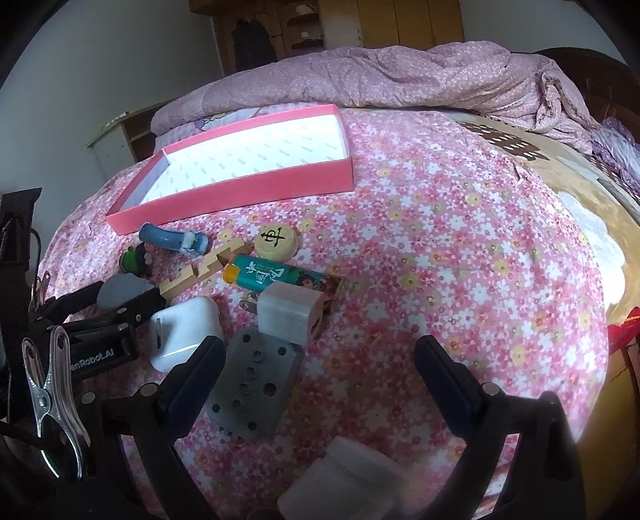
Query: Camera distance of the spot at pixel (196,176)?
A) 7.0 cm B) 13.8 cm C) 27.0 cm
Result: C) 27.0 cm
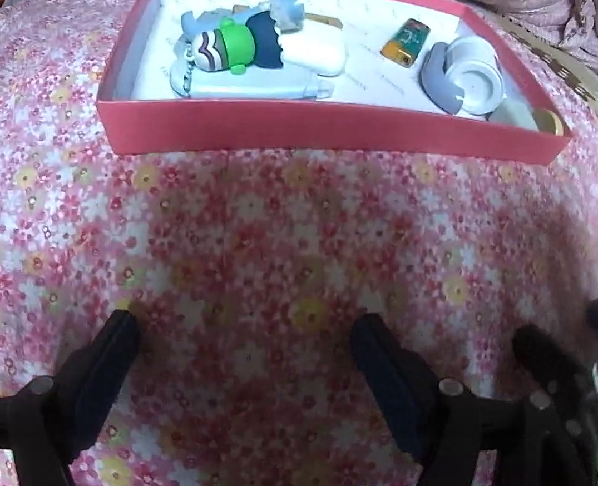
Query: Camera distance of the spot at pixel (356,354)?
A) 11.3 cm B) 39.8 cm C) 17.2 cm D) 26.1 cm
Result: A) 11.3 cm
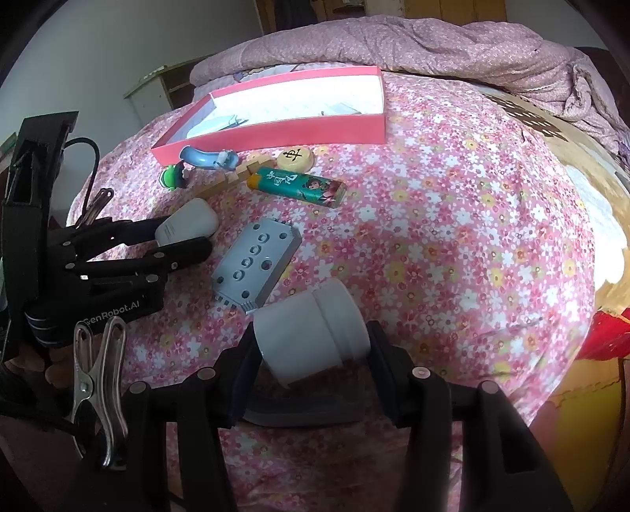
Query: Camera distance of the spot at pixel (122,304)?
A) 9.1 cm B) 2.6 cm C) 4.8 cm
Result: A) 9.1 cm
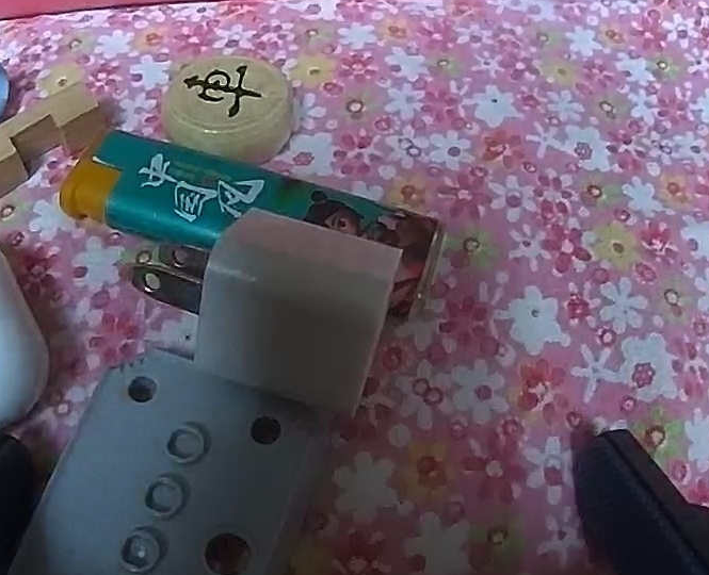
Query: Camera distance of the spot at pixel (567,7)?
A) 18.9 cm B) 11.1 cm
Result: A) 18.9 cm
